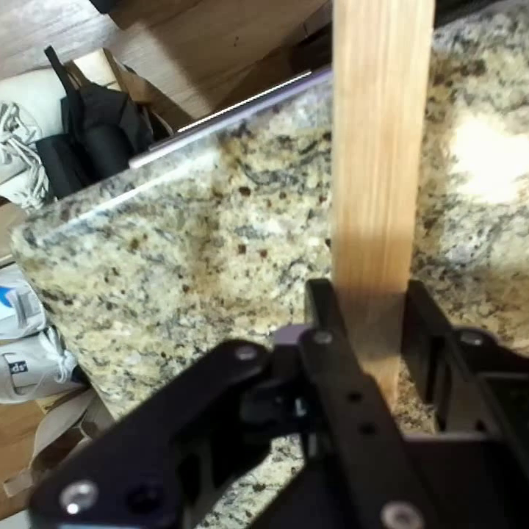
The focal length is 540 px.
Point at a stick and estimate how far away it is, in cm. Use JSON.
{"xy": [381, 26], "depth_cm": 13.3}
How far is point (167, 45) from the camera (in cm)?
101.6
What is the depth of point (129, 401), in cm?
28.1
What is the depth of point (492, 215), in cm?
27.0
